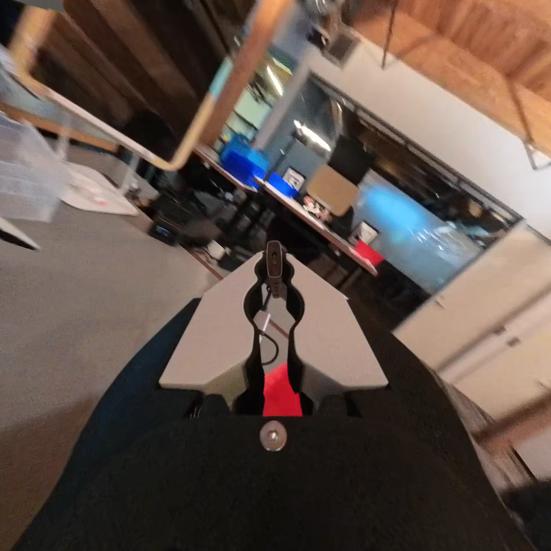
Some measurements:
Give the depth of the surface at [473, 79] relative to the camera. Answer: 113.1 inches
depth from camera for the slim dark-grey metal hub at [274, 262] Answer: 5.0 inches
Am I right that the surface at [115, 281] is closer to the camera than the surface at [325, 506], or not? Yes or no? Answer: No
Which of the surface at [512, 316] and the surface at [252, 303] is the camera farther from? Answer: The surface at [512, 316]
